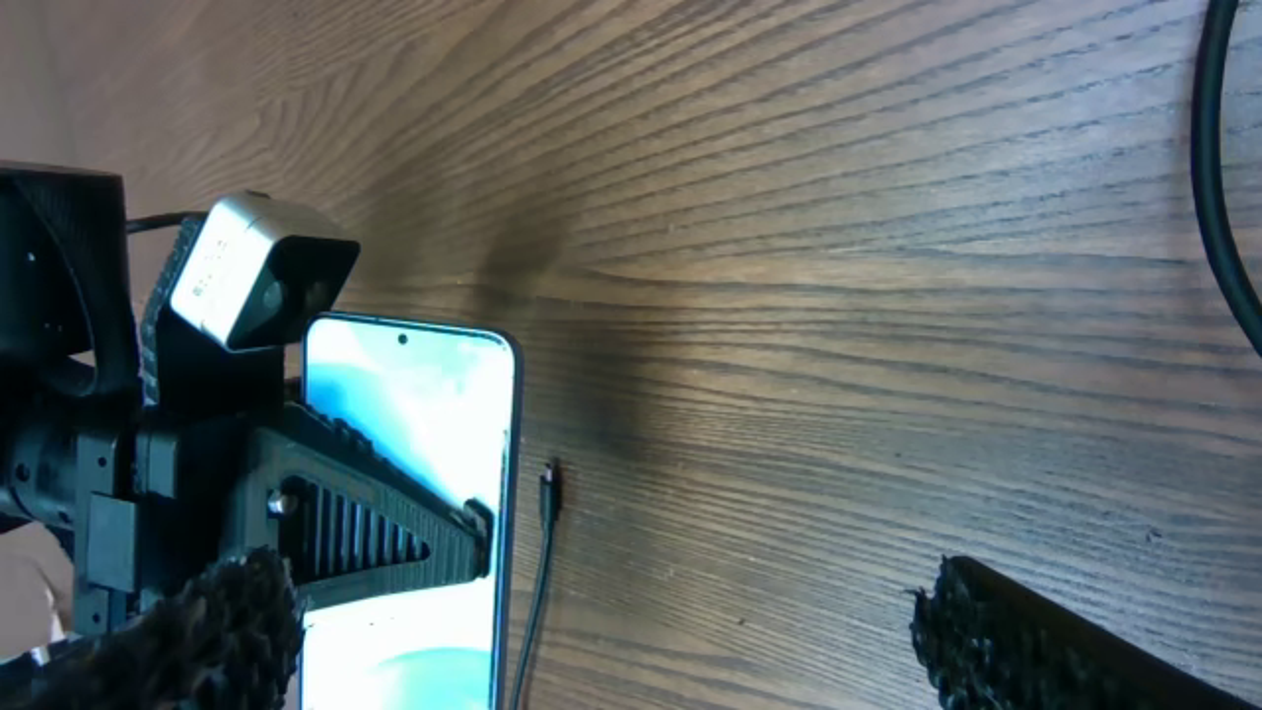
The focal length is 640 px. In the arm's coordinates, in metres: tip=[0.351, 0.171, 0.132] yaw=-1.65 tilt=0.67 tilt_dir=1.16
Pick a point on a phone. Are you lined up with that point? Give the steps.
Phone: pixel (419, 381)
Where the gripper would land if lowered straight down: (893, 383)
Gap right in the picture ≈ -0.111 m
Gap up in the picture ≈ 0.003 m
Picture right, in the arm's axes = (cos(yaw), sin(yaw)) = (cos(-1.65), sin(-1.65)) = (-0.079, -0.997)
Picture up, in the arm's axes = (-sin(yaw), cos(yaw)) = (0.997, -0.079)
Move = gap right · picture right + gap up · picture up = -0.111 · (-0.079, -0.997) + 0.003 · (0.997, -0.079) = (0.012, 0.110) m
Target = tip + move = (0.351, 0.171) + (0.012, 0.110) = (0.363, 0.281) m
Length of the move = √(0.012² + 0.110²) = 0.111 m
Lined up (within 0.02 m)? 0.111 ≥ 0.02, so no
